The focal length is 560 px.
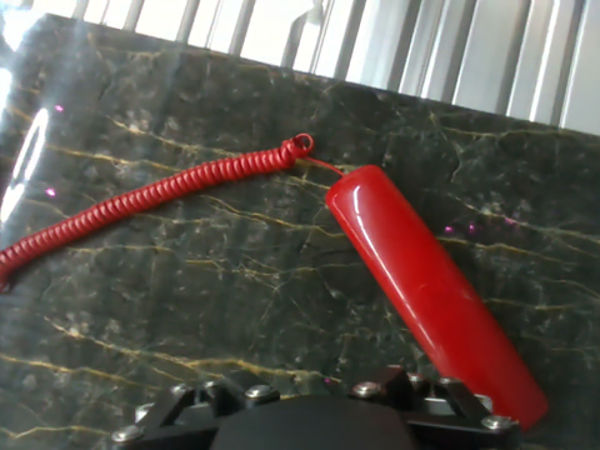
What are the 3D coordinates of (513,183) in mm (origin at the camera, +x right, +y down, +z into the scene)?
(153, -30, 399)

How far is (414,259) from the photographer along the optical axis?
0.358 meters

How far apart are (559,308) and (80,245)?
33.7 centimetres

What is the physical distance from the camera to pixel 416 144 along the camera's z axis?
40.6 centimetres

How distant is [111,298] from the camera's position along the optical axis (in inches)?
15.70

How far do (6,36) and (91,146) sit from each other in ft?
0.351

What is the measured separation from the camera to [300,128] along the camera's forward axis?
41.1cm

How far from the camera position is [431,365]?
38.3 centimetres

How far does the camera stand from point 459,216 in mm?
397

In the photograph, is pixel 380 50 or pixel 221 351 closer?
pixel 221 351

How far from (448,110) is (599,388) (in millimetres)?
219

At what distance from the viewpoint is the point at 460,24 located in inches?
16.46

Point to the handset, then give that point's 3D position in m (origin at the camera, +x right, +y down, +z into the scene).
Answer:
(433,290), at (0.084, 0.041, 0.353)

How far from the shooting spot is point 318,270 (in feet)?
1.299

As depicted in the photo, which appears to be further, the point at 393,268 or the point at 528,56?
the point at 528,56

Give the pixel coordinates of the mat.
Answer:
(219, 301)

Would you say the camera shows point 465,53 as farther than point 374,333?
Yes

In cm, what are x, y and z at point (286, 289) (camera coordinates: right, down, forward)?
(-0.9, 4.5, 39.5)

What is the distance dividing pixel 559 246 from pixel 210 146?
258 mm

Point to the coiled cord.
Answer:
(133, 203)
